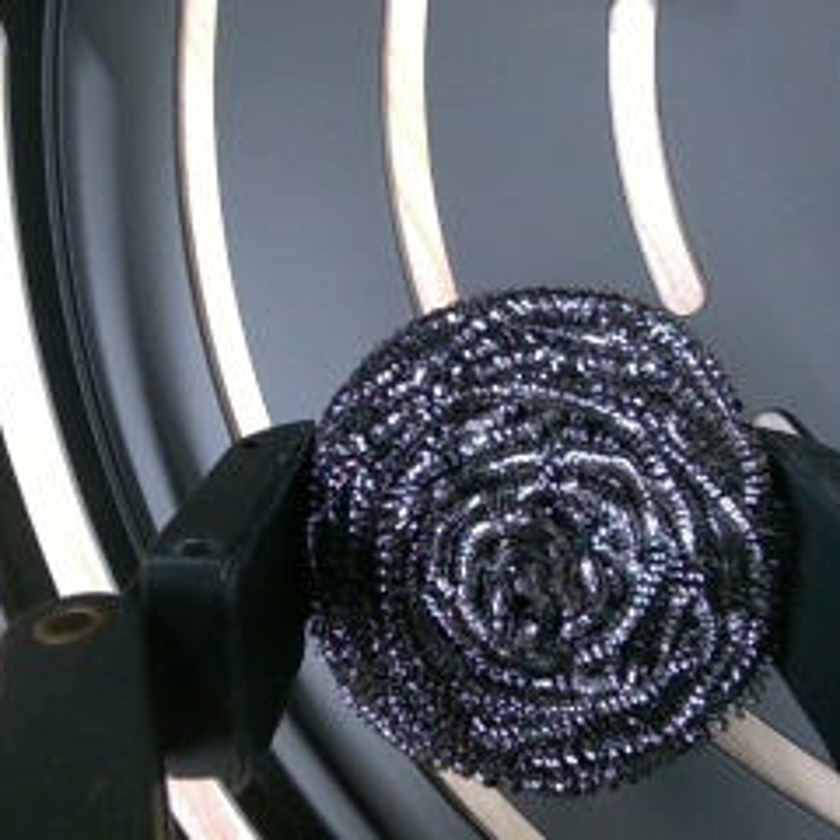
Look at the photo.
need width of the round shiny scrubber
1: 7.0 cm 2: 4.6 cm
-> 2: 4.6 cm
If I'm looking through this camera, how far away is the round shiny scrubber?
1: 10.0 cm 2: 6.8 cm 3: 4.6 cm
-> 2: 6.8 cm
